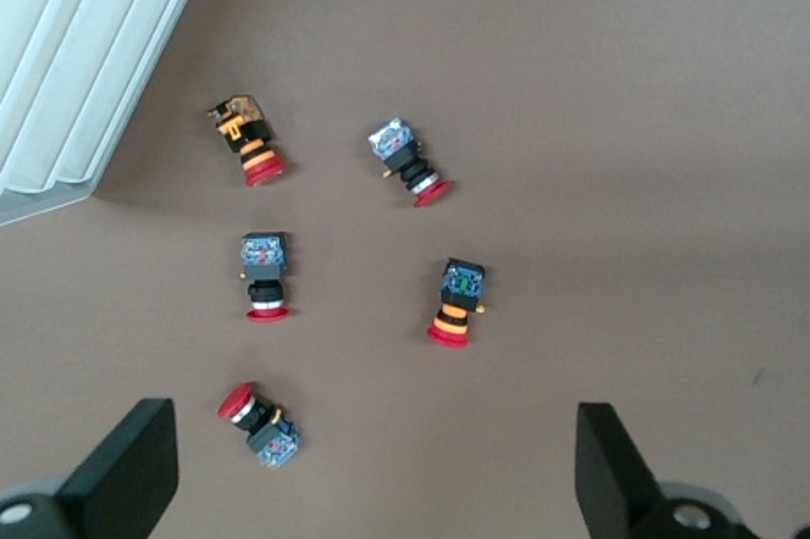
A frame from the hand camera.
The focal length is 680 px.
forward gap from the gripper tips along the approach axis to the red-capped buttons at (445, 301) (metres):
0.440
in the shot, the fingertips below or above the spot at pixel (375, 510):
above
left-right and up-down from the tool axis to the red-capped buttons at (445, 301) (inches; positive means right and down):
(+1.3, +3.2)
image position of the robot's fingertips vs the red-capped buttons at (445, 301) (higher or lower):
lower
